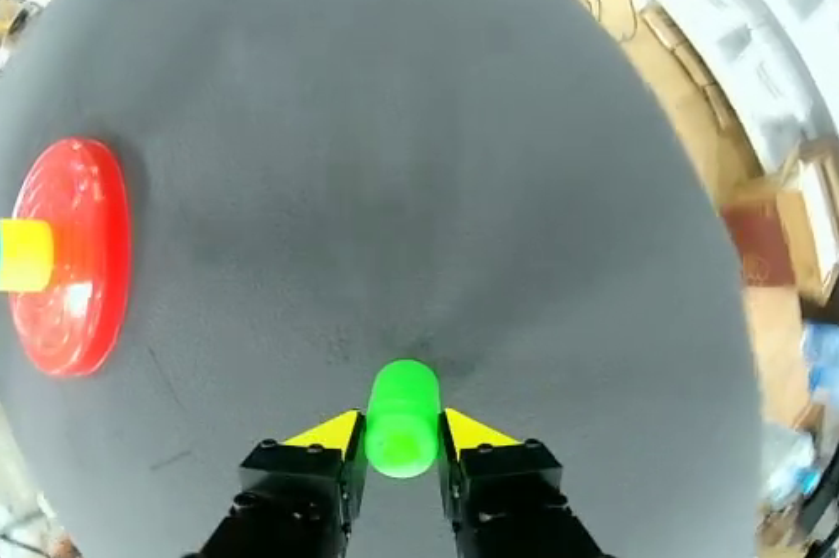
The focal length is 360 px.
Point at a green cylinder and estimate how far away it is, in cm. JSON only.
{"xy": [402, 417], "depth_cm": 10.1}
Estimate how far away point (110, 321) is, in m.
0.152
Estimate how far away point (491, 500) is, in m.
0.069
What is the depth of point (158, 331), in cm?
16.6
